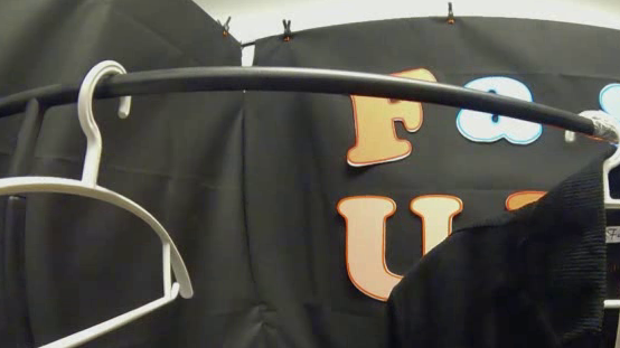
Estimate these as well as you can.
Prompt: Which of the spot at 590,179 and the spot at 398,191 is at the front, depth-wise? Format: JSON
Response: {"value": "spot at 590,179"}

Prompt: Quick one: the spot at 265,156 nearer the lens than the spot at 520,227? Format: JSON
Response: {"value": false}

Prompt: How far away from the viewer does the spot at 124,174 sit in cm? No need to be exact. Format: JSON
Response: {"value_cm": 73}

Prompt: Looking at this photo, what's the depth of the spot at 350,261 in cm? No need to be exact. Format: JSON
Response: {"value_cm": 98}

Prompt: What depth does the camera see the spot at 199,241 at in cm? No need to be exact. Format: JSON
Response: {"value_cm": 94}

